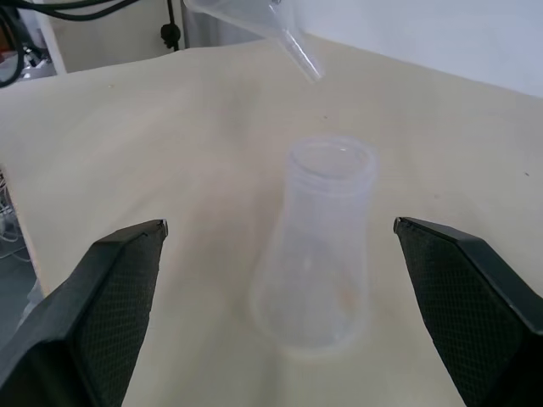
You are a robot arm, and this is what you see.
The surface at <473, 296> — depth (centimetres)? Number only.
6.6
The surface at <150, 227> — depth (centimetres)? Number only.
9.2
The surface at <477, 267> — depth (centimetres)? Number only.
6.6
